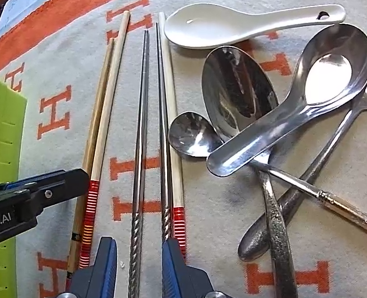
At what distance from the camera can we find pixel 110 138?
0.639 feet

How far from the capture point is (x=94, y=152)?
0.197 metres

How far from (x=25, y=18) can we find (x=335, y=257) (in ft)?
1.414

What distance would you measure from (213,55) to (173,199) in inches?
3.35

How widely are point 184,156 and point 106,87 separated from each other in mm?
90

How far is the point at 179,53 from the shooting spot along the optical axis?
188 millimetres

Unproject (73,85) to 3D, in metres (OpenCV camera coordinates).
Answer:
(-0.096, -0.059, 0.228)

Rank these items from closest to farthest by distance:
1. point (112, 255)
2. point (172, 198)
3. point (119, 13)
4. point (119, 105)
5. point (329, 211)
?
point (112, 255) → point (329, 211) → point (172, 198) → point (119, 105) → point (119, 13)

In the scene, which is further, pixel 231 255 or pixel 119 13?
pixel 119 13

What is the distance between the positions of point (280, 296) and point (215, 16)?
176 mm

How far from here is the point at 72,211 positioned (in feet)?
0.636

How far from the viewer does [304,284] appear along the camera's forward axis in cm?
12.1

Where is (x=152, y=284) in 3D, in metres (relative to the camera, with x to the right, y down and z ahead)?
(-0.017, 0.084, 0.154)

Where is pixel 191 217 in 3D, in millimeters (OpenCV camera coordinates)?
(5, 40, 156)

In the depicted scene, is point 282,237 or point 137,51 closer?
point 282,237

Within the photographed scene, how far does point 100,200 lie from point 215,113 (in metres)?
0.101

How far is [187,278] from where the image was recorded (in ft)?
0.290

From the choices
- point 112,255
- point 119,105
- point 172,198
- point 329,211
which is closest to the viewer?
point 112,255

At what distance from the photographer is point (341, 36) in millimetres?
130

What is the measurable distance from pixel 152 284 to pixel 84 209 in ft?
0.243

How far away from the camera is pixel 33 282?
0.195 m

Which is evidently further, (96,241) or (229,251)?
(96,241)

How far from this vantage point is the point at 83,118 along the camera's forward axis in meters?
0.212
